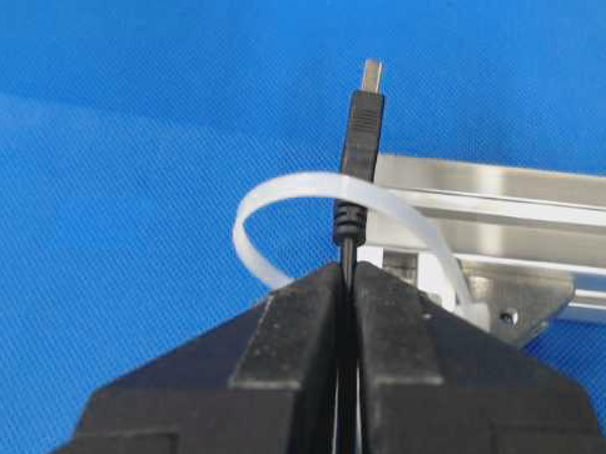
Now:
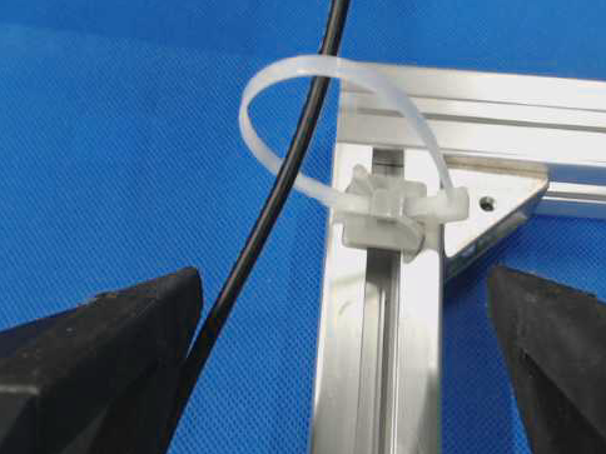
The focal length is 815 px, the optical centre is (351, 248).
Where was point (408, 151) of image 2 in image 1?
[422, 256]
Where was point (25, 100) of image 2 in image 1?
[7, 178]
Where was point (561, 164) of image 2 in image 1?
[583, 272]
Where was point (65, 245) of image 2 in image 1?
[43, 343]
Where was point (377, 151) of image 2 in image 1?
[387, 253]
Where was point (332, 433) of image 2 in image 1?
out of view
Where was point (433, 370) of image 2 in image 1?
out of view
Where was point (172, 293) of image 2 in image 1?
on the gripper
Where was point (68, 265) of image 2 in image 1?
[45, 366]
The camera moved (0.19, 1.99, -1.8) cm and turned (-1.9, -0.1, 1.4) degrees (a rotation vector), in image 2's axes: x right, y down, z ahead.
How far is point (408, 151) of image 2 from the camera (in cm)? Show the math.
Match in image 1: (422, 256)
Lens distortion: small
With the camera's turn undone = (422, 256) rotated by (1.9, 0.1, -1.4) degrees = (423, 227)
Parallax in y = 227 - 151 = 76 px
Pixels from centre = 227 - 248 = -21 px
Depth = (focal length * move down - pixels from centre * move ahead) / parallax = (815 * 1.99 - (-21) * (-1.8)) / 76 = (1621.85 - 37.8) / 76 = 1584.05 / 76 = 20.8 cm
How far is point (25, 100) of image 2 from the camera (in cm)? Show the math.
Match in image 1: (7, 178)
Lens distortion: small
With the camera's turn undone = (7, 178) rotated by (1.9, 0.1, -1.4) degrees = (6, 159)
Parallax in y = 159 - 100 = 59 px
Pixels from centre = 159 - 248 = -89 px
Depth = (focal length * move down - pixels from centre * move ahead) / parallax = (815 * 1.99 - (-89) * (-1.8)) / 59 = (1621.85 - 160.2) / 59 = 1461.65 / 59 = 24.8 cm
